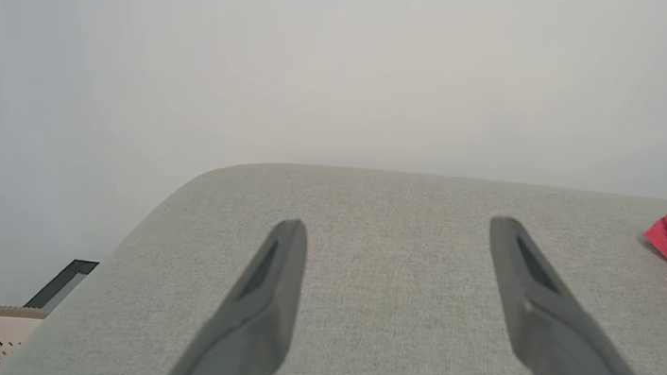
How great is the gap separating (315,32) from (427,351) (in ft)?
1.509

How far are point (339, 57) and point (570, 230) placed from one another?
38.0 cm

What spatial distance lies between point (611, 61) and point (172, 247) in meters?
0.564

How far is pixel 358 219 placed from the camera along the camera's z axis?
0.425 metres

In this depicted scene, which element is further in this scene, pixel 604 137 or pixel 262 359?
pixel 604 137

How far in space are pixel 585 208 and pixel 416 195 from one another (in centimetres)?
16.7

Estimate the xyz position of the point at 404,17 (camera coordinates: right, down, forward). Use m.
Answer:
(0.092, -0.222, 0.587)

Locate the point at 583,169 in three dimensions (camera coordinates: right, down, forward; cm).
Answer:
(36.8, -2.5, 64.3)

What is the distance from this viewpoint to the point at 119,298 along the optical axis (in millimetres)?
365

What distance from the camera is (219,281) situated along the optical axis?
0.367 meters

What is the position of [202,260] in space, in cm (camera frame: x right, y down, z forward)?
(-10.2, 5.7, 39.5)

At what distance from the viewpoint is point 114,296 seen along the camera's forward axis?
369mm

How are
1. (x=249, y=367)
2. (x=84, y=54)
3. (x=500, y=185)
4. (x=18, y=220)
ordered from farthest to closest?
(x=18, y=220), (x=84, y=54), (x=500, y=185), (x=249, y=367)

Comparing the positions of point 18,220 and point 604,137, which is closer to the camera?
point 604,137

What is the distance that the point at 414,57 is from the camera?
611 mm

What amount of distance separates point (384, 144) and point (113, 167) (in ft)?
1.444

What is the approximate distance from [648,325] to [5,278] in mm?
946

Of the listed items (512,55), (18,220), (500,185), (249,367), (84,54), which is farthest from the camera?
(18,220)

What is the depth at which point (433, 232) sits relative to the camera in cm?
40.0

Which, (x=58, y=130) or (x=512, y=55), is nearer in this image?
(x=512, y=55)

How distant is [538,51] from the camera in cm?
57.3

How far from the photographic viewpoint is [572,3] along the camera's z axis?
0.536m

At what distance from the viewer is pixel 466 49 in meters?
0.592
